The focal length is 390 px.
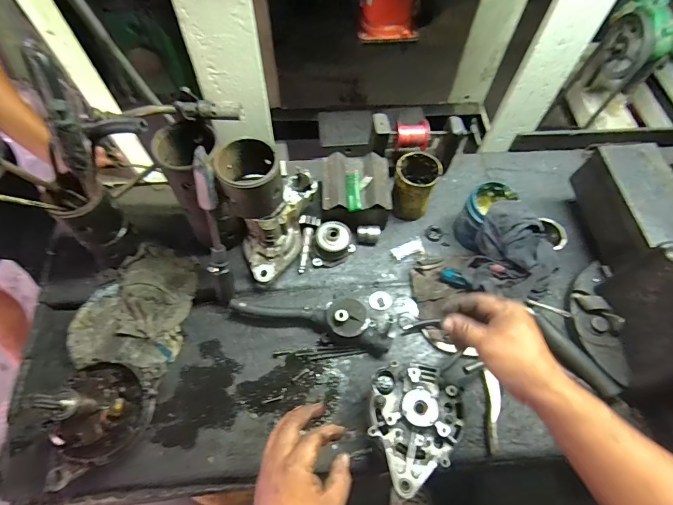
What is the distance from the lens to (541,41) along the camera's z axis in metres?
0.732

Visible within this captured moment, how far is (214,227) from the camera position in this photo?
1.862 ft

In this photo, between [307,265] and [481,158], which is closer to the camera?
[307,265]

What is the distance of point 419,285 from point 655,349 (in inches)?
13.46

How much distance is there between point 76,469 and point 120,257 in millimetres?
322

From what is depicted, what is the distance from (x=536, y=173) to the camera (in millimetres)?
795

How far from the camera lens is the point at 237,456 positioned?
572mm

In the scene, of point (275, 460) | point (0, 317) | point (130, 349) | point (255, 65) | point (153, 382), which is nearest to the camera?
point (275, 460)

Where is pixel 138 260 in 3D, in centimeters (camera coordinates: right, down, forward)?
(-34.6, 1.4, 67.5)

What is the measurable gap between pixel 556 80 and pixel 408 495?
2.710ft

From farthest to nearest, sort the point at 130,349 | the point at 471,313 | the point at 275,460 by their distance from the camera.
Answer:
the point at 130,349 → the point at 471,313 → the point at 275,460

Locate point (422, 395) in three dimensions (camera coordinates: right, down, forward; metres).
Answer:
(0.111, 0.186, 0.502)

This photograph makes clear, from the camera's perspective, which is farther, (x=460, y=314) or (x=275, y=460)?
(x=460, y=314)

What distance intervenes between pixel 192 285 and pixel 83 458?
0.940 feet

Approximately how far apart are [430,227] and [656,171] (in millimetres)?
363

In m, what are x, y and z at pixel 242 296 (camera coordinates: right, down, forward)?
(-0.164, 0.078, 0.679)

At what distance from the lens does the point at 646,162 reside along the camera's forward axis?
625 millimetres

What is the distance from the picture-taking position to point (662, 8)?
2.621 feet

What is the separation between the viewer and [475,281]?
616mm

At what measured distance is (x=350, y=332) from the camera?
0.600 m

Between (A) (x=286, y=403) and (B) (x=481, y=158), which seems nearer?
(A) (x=286, y=403)

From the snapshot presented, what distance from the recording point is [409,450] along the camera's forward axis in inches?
19.04

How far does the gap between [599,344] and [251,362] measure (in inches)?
22.30
